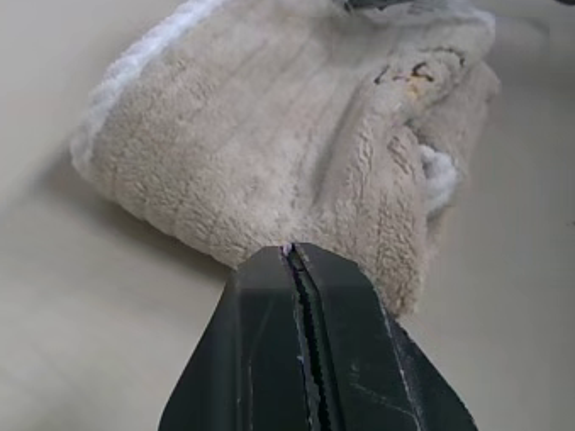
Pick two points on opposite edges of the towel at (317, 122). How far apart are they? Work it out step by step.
Physical size ≈ 10.8 cm
Endpoints: (129, 51), (461, 177)
Apparent size = √((461 - 129)² + (177 - 51)²) = 355 px
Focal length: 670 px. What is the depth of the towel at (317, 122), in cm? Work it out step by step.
Distance = focal length × physical size / apparent size = 670 × 10.8 / 355 = 20.4 cm
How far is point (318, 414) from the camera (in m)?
0.063
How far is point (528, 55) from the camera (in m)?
0.298
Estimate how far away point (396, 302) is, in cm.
16.9
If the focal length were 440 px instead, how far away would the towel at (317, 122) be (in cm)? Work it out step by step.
Distance = focal length × physical size / apparent size = 440 × 10.8 / 355 = 13.4 cm
